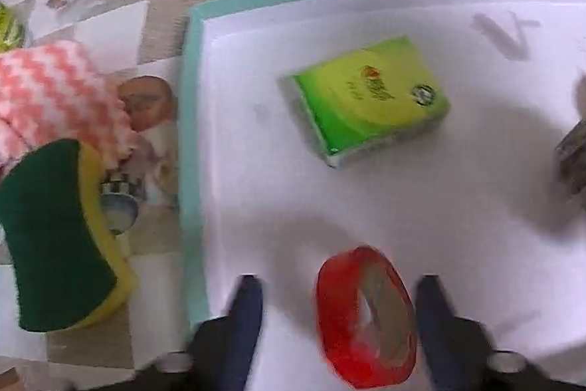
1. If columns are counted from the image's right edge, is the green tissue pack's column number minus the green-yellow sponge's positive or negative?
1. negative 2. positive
1
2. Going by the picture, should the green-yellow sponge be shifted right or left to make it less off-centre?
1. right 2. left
1
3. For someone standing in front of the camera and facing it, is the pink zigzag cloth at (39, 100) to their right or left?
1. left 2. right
2
